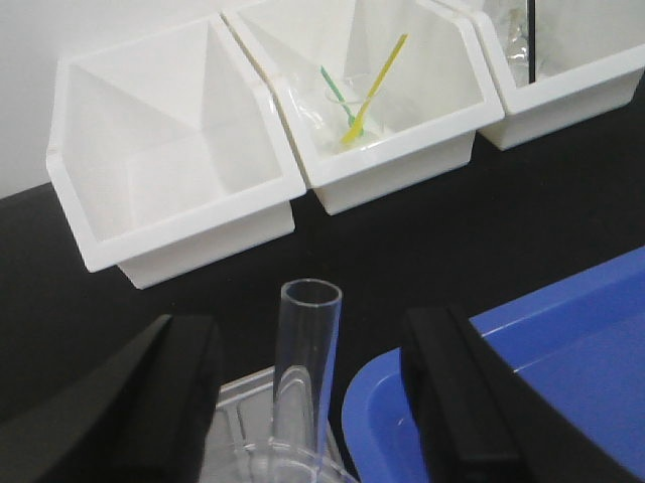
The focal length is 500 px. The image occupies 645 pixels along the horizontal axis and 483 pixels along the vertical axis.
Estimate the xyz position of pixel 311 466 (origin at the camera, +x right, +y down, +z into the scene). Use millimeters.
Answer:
(0, 85, 173)

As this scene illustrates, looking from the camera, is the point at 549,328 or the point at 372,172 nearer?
the point at 549,328

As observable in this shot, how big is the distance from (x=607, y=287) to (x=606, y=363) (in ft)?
0.139

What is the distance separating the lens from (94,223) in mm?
342

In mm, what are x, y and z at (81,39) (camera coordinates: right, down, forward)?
(-209, -162, 455)

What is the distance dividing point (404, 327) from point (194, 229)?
0.834ft

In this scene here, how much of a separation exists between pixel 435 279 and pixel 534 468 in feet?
0.938

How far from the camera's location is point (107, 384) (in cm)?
8.5

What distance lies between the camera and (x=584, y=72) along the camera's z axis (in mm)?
389

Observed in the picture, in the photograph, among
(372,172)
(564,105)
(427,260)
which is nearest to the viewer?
(427,260)

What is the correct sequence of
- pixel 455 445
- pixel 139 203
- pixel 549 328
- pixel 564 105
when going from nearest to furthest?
1. pixel 455 445
2. pixel 549 328
3. pixel 564 105
4. pixel 139 203

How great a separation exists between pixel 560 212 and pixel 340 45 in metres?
0.275

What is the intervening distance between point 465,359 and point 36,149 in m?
0.511

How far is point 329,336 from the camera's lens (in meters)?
0.147

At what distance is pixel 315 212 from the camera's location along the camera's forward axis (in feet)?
1.367

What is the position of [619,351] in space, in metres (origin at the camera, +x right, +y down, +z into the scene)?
(0.173, 0.075, 0.284)

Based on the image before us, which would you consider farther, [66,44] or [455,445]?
[66,44]

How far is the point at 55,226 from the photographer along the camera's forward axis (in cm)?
46.7

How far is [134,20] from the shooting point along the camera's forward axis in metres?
0.461

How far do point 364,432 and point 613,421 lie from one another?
129mm

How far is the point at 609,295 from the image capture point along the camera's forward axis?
0.286m

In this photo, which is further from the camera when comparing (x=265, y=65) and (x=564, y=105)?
(x=564, y=105)

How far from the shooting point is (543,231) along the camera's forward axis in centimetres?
36.0
